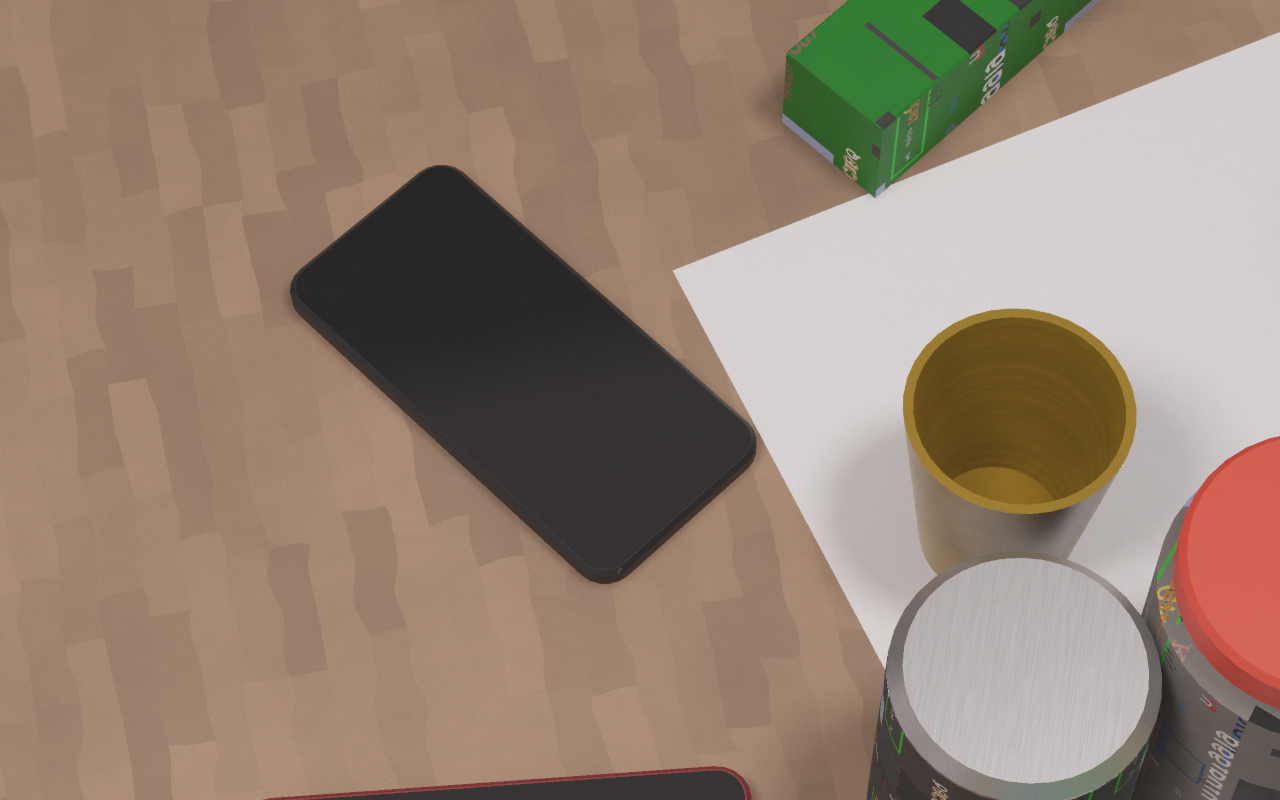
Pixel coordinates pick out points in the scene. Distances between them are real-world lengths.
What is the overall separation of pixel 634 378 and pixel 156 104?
0.19 metres

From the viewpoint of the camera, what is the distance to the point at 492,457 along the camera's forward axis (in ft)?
3.48

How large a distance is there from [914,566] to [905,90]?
153 millimetres

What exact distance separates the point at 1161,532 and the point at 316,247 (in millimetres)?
286

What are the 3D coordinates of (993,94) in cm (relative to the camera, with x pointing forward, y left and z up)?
(113.3, -11.7, 10.1)

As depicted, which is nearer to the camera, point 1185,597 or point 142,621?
point 1185,597

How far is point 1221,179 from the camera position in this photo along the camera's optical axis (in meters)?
1.12

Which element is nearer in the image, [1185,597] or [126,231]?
[1185,597]

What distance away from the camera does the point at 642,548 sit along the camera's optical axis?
1.05 meters

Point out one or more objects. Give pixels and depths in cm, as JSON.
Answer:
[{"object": "can", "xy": [1016, 686], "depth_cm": 91.3}]

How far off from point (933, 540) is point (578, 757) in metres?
0.12

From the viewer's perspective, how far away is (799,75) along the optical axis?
1097mm

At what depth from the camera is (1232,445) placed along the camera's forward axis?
1.07 meters

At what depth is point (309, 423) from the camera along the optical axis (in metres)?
1.08

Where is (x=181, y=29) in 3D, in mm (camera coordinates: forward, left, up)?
(1148, 154, 125)

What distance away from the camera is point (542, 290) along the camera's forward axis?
1090mm

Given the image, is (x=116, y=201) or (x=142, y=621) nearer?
(x=142, y=621)

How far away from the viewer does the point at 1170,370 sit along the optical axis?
3.557 ft
